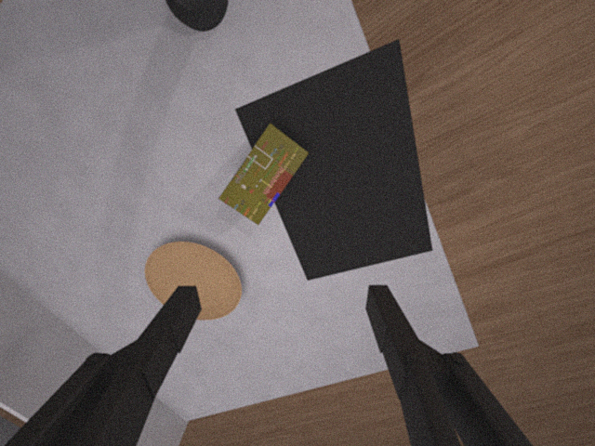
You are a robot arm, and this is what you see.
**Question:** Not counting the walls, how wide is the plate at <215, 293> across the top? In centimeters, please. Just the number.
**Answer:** 22.7

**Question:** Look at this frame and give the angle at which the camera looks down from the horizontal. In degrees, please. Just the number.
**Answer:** 64

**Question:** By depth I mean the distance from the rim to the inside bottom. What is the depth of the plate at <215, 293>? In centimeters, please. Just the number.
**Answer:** 1.4

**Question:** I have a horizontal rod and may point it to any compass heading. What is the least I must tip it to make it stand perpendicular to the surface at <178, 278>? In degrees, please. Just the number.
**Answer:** 90

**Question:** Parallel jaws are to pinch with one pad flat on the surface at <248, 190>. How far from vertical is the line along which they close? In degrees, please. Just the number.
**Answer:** 22

